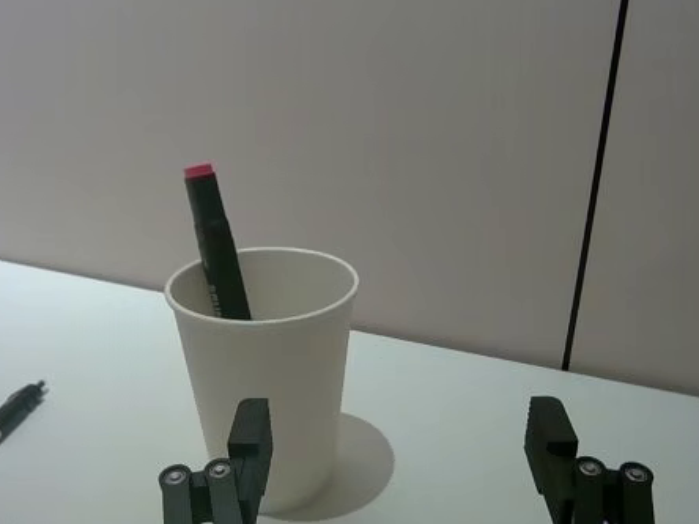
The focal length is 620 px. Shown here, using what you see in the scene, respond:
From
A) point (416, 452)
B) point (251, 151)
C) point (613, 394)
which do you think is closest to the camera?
point (416, 452)

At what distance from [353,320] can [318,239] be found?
6.9cm

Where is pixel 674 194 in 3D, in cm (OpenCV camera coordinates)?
(19.5, -4.1, 36.7)

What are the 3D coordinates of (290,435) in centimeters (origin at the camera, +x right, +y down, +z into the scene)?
(-2.7, 7.9, 27.8)

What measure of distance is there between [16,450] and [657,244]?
39.8cm

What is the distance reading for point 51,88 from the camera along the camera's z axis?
1.688 ft

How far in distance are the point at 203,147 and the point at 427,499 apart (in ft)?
1.01

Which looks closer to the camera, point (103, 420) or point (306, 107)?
point (103, 420)

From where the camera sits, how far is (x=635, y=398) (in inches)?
15.60

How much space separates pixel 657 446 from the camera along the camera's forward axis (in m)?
0.35

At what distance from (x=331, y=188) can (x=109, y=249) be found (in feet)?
0.76

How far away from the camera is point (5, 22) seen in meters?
0.51

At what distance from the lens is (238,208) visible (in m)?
0.49

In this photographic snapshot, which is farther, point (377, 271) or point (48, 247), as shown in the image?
point (48, 247)

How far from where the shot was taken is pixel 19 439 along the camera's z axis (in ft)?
1.16

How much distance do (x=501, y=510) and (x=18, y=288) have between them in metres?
0.45

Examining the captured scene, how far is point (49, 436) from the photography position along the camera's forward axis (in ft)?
1.17

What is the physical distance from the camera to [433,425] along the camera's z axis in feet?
1.21

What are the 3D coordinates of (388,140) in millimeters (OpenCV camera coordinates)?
(26, -82, 423)

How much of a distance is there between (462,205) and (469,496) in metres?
0.19

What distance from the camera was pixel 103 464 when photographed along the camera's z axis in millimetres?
333

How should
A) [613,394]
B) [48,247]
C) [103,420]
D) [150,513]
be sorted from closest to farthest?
[150,513]
[103,420]
[613,394]
[48,247]

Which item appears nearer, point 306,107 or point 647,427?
point 647,427
